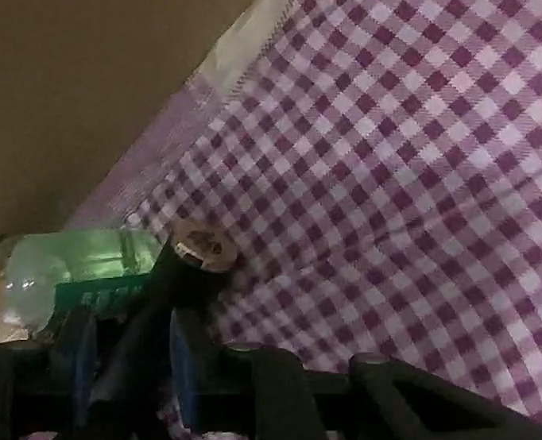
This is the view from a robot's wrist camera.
### Kindly provide the distance between the cloth at x=536, y=112 and the surface at x=357, y=89.
about 0.049 metres

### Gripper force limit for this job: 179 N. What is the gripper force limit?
179 N

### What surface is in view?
The surface is covered with a purple and white checkered cloth.

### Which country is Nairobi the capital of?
Kenya

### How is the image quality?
The image is dim and somewhat blurry.

### Depth reading at the cloth at x=536, y=112?
about 0.125 metres

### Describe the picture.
A dark gripper is in the lower part of the view, near a translucent green object and a dark object with a brownish round end, over a purple and white checkered cloth.

